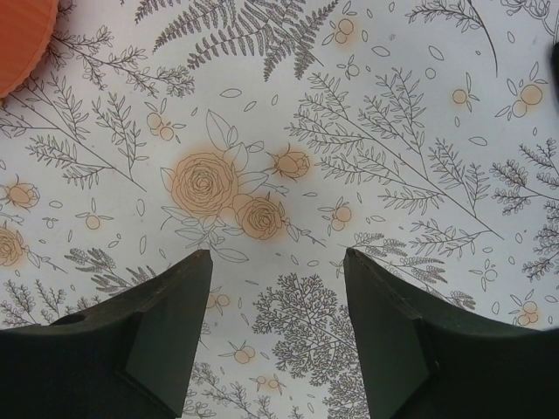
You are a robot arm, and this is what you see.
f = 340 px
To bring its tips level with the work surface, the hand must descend seven centimetres.
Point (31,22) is three centimetres above the work surface.
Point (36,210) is zero centimetres above the work surface.
